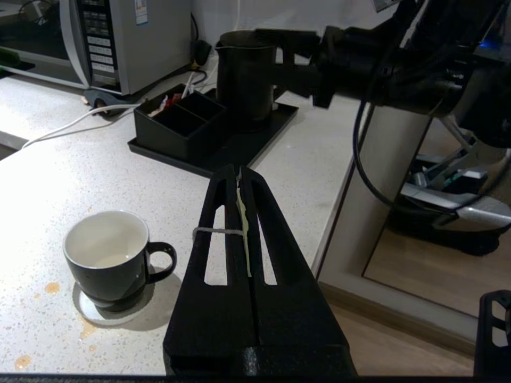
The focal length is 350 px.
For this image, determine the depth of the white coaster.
It's about 0.408 m away.
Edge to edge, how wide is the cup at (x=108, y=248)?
roughly 0.096 m
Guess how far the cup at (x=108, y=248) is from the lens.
It's roughly 0.404 m from the lens.
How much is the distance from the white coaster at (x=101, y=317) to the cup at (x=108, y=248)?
It comes to 0.083 m.
